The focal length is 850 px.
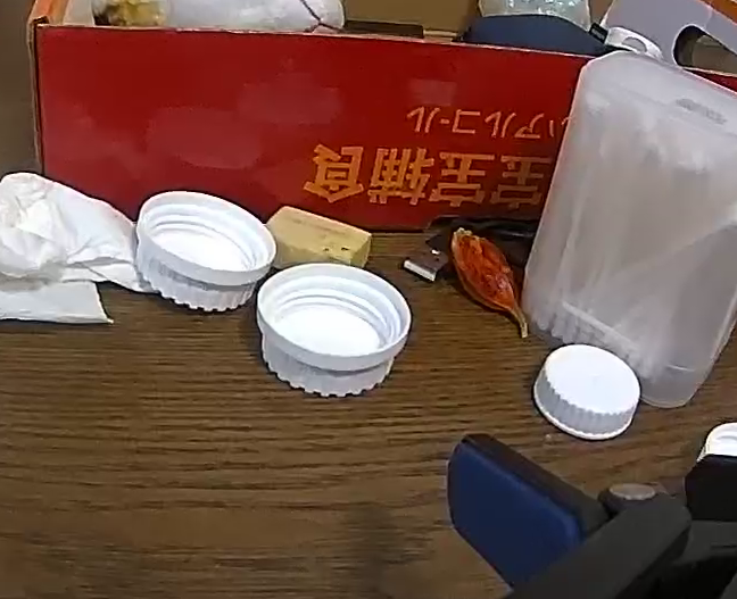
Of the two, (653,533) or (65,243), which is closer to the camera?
(653,533)

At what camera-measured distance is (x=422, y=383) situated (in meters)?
0.235

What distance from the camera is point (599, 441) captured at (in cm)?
22.6

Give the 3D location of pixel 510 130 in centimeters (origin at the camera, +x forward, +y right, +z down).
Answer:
(27.8, 4.8, -5.5)

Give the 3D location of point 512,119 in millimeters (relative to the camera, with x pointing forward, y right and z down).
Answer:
(276, 49, -58)

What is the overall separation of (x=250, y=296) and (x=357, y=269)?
0.114ft

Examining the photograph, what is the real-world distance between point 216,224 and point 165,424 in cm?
7.0

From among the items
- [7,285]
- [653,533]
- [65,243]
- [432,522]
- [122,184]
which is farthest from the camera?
[122,184]

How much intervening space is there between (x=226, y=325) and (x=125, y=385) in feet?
0.125

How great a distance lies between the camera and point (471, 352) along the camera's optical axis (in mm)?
250

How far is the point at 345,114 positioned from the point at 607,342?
107 mm

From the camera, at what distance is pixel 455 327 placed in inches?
10.14

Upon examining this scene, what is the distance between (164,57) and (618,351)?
0.159 m

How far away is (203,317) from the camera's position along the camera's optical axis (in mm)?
243

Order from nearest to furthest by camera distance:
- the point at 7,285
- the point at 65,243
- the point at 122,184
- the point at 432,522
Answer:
the point at 432,522 → the point at 7,285 → the point at 65,243 → the point at 122,184

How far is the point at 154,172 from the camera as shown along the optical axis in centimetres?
26.2

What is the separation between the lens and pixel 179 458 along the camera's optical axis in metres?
0.199

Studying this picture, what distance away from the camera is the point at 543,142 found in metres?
0.284

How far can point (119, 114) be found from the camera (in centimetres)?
24.7

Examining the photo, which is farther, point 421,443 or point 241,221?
point 241,221

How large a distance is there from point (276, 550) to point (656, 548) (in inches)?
4.26

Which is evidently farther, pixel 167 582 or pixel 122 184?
pixel 122 184

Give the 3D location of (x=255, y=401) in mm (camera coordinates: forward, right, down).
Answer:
(219, -29, 27)
